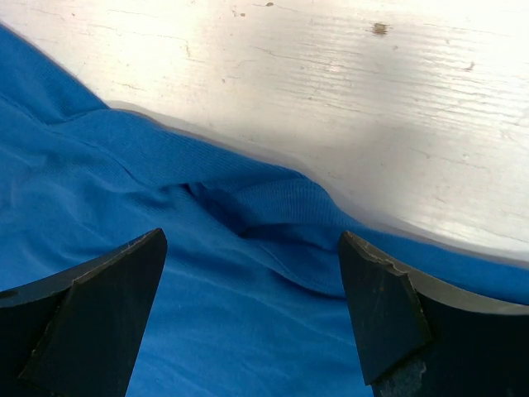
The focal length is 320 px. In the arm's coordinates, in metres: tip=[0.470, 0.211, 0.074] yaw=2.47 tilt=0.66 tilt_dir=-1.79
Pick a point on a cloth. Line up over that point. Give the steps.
Cloth: pixel (249, 320)
Spot straight below the gripper: (278, 210)
Error right in the picture ≈ -0.022 m
Error up in the picture ≈ -0.088 m
Picture right, in the arm's axes = (cos(yaw), sin(yaw)) = (cos(2.47), sin(2.47)) = (-0.783, 0.622)
Picture up, in the arm's axes = (-sin(yaw), cos(yaw)) = (-0.622, -0.783)
Move = error right · picture right + error up · picture up = -0.022 · (-0.783, 0.622) + (-0.088) · (-0.622, -0.783) = (0.072, 0.055) m
New position = tip + move = (0.470, 0.211) + (0.072, 0.055) = (0.542, 0.266) m
Length of the move = √(0.072² + 0.055²) = 0.091 m
Already lined up (within 0.02 m)? 0.091 ≥ 0.02, so no
